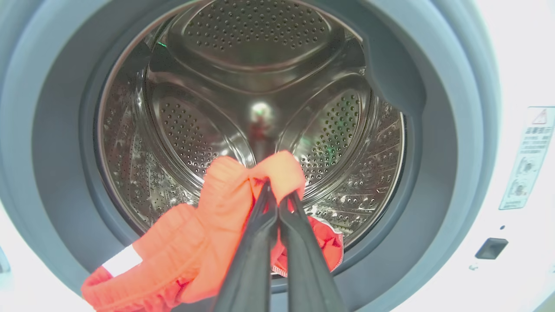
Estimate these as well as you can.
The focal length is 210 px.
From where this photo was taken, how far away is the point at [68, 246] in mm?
187

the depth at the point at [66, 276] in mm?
187

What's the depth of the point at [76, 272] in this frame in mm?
190

